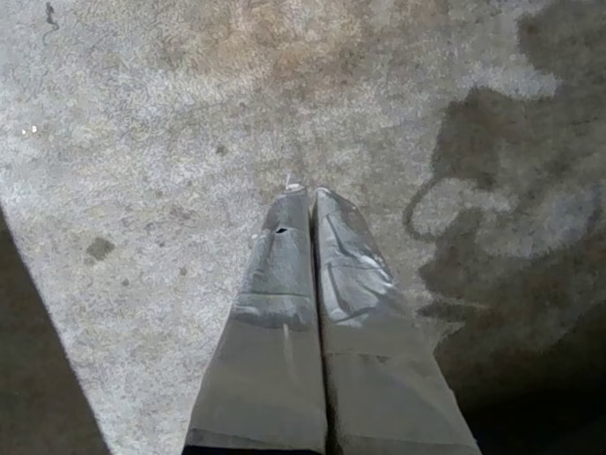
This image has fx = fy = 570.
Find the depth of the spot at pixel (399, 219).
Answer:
48.3 centimetres from the camera.
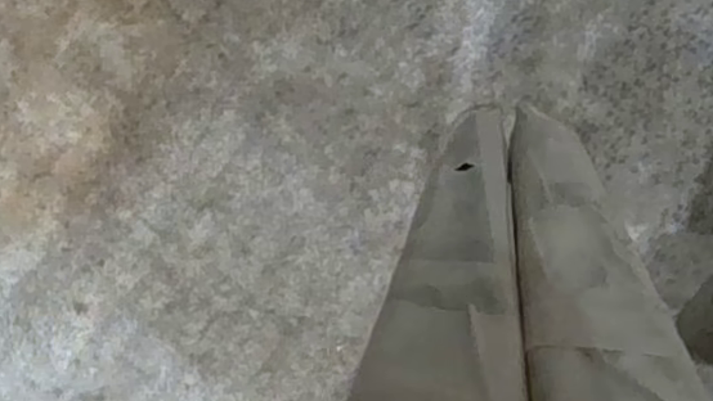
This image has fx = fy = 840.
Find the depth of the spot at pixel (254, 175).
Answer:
51.5 centimetres from the camera.
